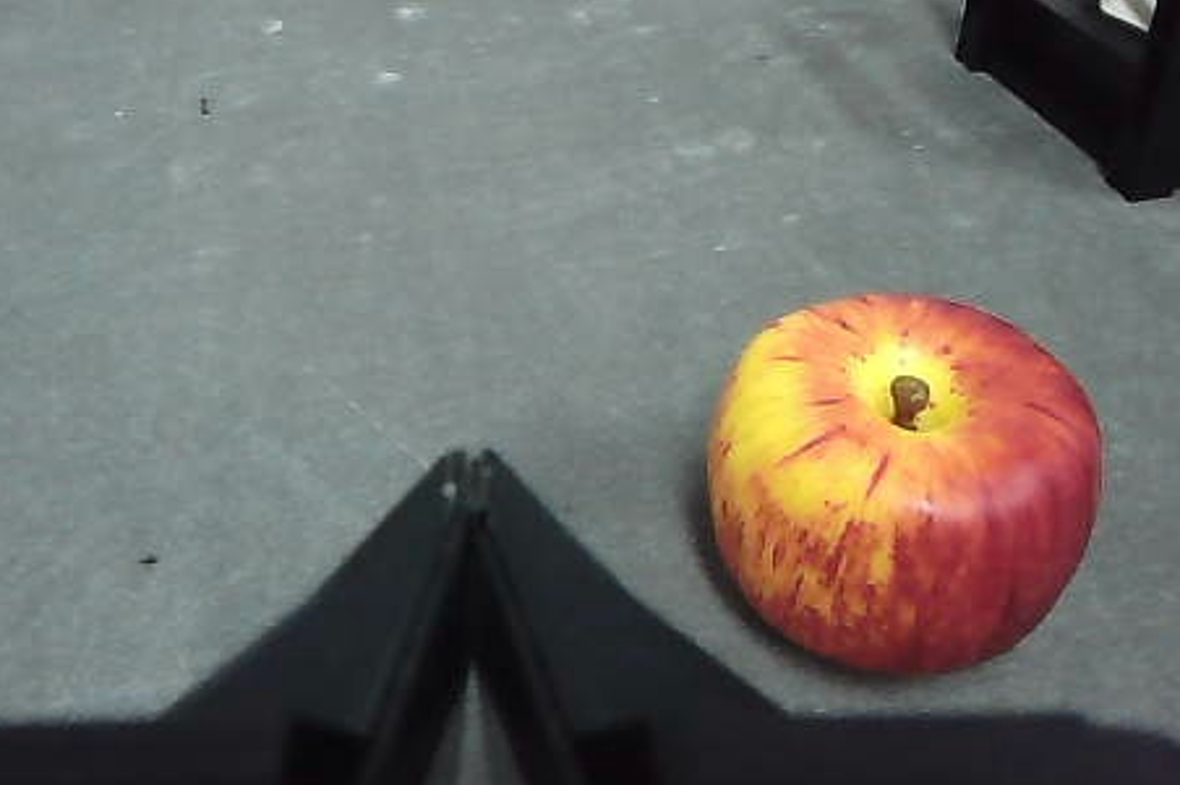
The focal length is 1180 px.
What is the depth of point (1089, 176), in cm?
40.5
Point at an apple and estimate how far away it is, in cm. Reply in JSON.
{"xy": [907, 481], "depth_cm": 21.1}
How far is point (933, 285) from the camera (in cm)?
35.7
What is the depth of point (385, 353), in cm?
33.9
